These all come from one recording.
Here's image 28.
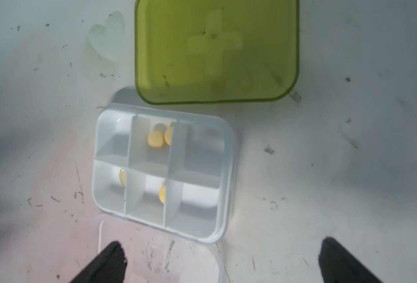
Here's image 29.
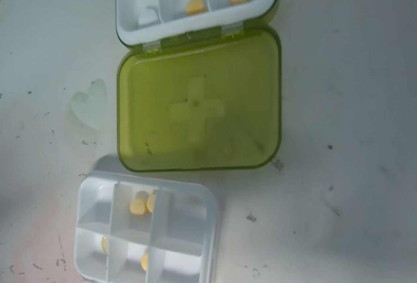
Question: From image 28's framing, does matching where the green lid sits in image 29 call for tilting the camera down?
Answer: no

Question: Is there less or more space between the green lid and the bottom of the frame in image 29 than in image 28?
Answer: less

